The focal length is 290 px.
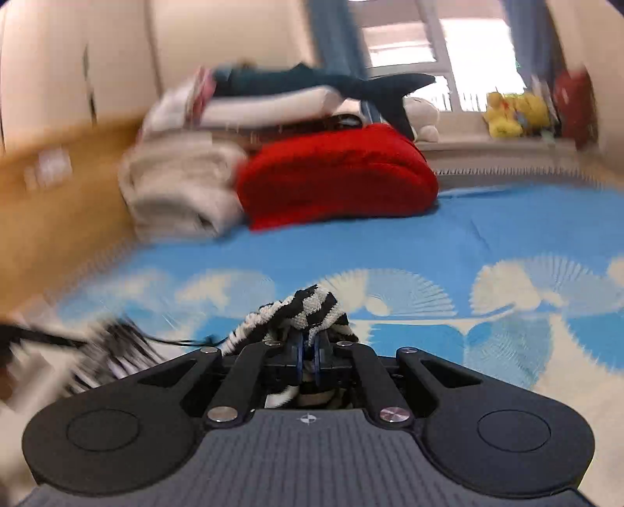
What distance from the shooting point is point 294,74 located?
0.885 meters

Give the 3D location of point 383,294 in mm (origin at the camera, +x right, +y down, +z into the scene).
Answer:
(131, 57, 501)

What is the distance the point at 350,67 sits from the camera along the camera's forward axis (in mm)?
1552

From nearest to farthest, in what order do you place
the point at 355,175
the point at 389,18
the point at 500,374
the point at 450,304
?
the point at 500,374
the point at 450,304
the point at 355,175
the point at 389,18

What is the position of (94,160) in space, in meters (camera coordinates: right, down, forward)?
(-0.921, -0.436, 0.951)

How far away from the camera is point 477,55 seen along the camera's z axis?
138.6cm

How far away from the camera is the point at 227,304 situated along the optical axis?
1.896 ft

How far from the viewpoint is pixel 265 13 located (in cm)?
114.1

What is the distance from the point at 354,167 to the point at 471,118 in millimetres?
1448

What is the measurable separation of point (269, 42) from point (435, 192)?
3.788ft

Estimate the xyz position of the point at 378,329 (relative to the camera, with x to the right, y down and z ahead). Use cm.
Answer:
(10.4, 10.1, 42.2)

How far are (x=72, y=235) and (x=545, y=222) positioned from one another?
5.206ft

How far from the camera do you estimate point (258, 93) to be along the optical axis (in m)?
0.920

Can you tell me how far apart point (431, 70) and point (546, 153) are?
1091mm

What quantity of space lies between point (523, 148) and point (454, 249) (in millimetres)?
855

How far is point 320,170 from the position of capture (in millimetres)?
764

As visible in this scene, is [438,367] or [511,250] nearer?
[438,367]

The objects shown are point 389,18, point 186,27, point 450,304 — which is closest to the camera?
point 450,304

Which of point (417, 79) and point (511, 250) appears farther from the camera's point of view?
point (417, 79)

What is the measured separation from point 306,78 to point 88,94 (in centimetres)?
107.7

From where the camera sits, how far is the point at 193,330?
0.510 m

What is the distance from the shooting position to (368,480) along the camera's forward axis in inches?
1.52

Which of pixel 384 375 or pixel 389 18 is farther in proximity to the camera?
pixel 389 18
